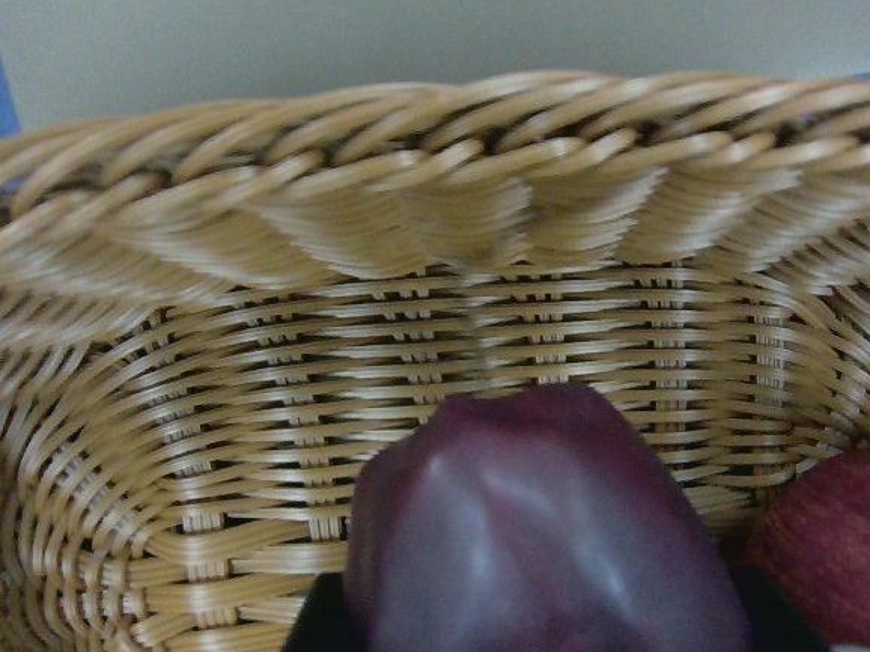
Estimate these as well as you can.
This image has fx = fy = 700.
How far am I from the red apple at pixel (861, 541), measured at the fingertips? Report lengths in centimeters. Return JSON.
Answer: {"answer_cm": 7.3}
